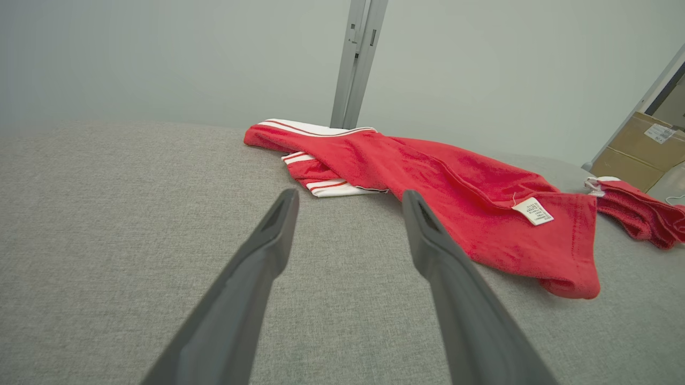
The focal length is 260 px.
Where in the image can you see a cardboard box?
(637,155)

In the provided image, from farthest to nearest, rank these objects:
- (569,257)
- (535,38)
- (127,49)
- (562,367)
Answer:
(535,38), (127,49), (569,257), (562,367)

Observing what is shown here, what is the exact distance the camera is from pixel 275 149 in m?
0.346

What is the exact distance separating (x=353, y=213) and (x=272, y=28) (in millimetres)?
498

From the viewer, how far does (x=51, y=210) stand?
0.700 feet

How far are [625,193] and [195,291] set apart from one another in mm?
564

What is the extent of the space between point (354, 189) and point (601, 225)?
14.66 inches

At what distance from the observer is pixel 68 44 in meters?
0.514

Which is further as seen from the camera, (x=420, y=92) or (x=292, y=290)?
(x=420, y=92)

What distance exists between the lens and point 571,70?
2.413ft

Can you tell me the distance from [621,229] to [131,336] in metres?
0.589

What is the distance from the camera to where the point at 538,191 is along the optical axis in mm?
290

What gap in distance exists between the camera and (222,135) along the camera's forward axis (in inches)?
14.55

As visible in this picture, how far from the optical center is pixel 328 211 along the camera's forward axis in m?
0.270

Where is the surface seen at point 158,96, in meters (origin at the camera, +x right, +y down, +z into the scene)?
(-0.439, -0.208, 0.612)

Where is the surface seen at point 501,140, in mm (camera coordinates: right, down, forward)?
(523, -143, 854)

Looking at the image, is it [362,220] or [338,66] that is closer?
[362,220]

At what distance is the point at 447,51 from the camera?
65.3cm
